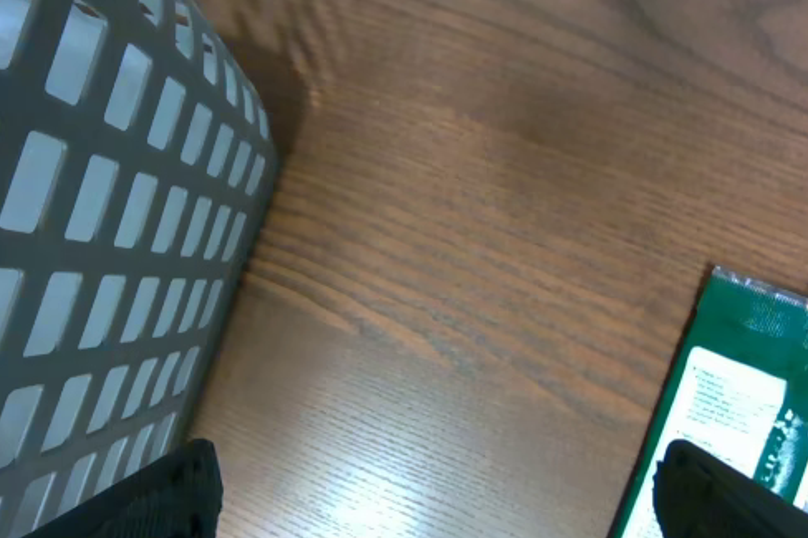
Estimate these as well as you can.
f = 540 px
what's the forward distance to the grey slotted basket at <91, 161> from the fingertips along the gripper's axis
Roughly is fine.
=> Along the tool axis, the grey slotted basket at <91, 161> sits beyond the tool tip by 8 cm.
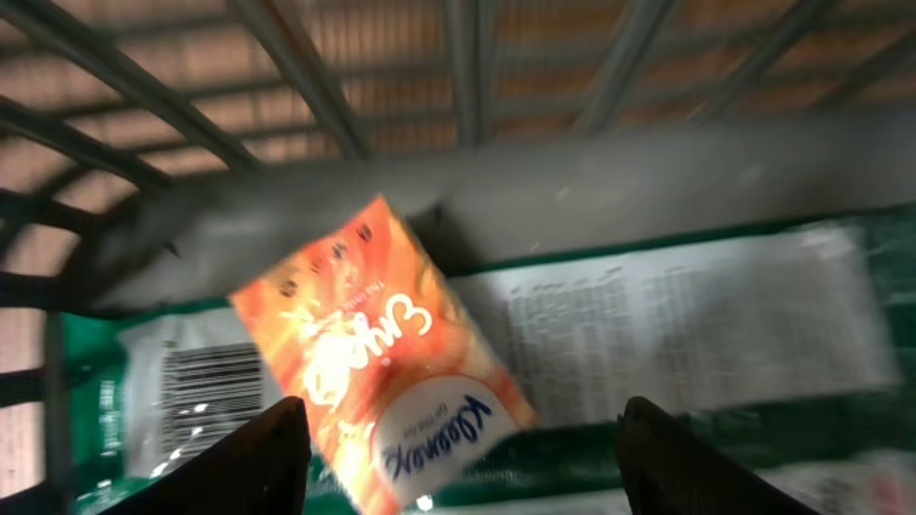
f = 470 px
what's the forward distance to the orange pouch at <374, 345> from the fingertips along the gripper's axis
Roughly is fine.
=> Along the tool axis, the orange pouch at <374, 345> sits beyond the tool tip by 3 cm.
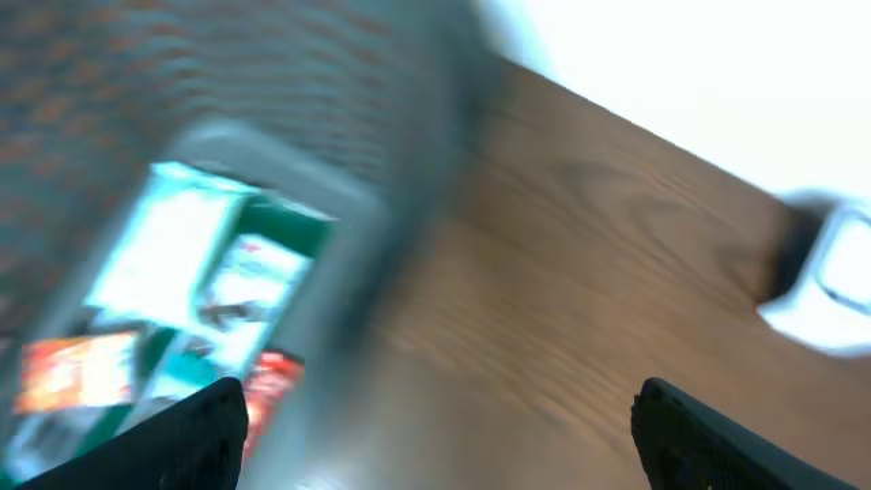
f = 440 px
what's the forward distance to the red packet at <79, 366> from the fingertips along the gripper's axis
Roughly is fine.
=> Along the tool axis, the red packet at <79, 366> sits beyond the tool tip by 20 cm.
